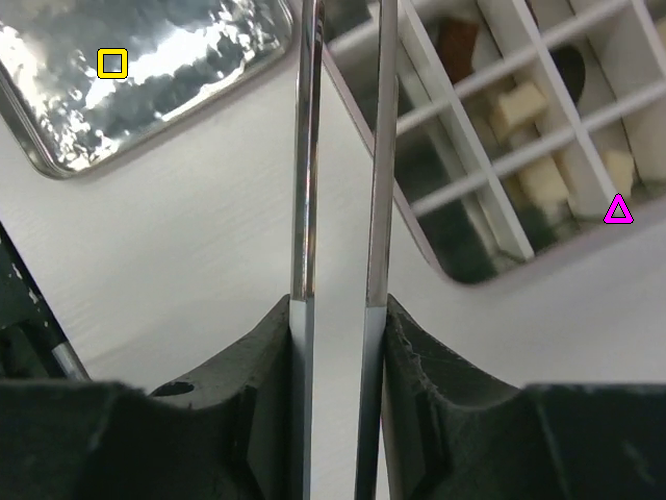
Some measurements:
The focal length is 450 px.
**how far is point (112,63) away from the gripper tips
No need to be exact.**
approx. 23 centimeters

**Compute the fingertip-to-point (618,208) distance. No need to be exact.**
approx. 15 centimeters

